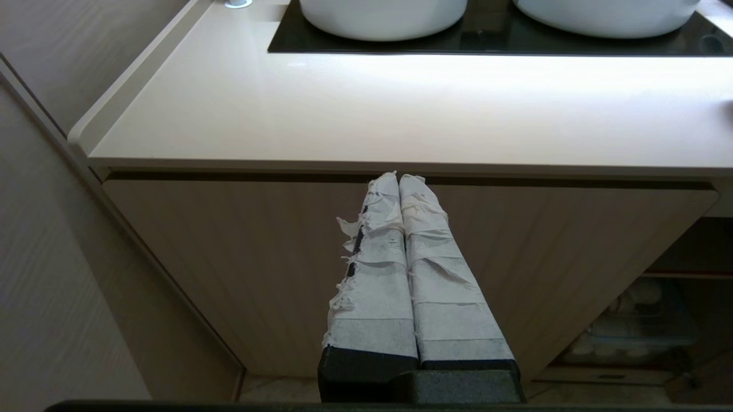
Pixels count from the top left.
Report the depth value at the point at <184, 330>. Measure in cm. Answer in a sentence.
The point at <184, 330> lies at roughly 86.0 centimeters from the camera.
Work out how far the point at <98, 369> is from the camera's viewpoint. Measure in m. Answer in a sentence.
Measured from the camera, the point at <98, 369> is 0.620 meters away.
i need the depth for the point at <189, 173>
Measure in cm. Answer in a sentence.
Measured from the camera, the point at <189, 173> is 49.2 centimeters away.
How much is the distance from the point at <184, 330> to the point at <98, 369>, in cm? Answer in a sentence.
The point at <184, 330> and the point at <98, 369> are 24.2 centimeters apart.
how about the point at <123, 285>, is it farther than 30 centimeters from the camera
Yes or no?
Yes
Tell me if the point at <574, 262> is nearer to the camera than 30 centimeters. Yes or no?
No
